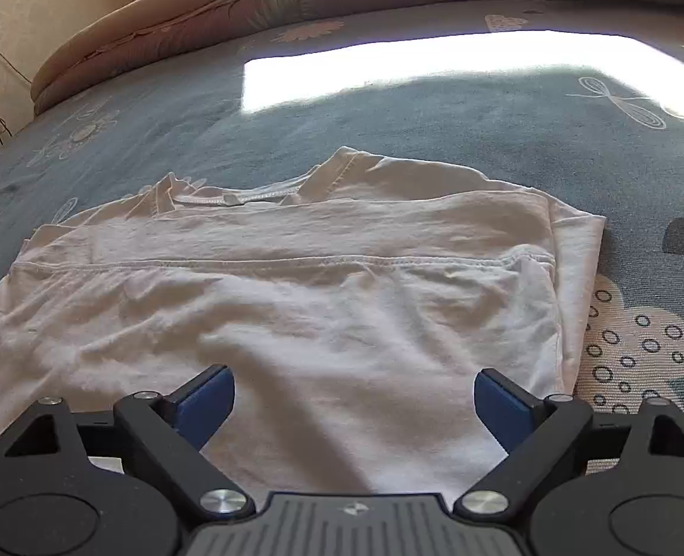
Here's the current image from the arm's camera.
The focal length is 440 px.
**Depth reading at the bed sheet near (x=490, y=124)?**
0.34 m

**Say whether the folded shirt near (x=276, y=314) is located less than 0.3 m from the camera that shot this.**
Yes

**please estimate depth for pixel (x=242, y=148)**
0.43 m

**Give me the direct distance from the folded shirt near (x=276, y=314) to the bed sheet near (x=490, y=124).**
0.24 m

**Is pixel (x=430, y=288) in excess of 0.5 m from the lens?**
No

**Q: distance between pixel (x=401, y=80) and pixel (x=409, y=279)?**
0.33 m

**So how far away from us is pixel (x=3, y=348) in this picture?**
0.28 m

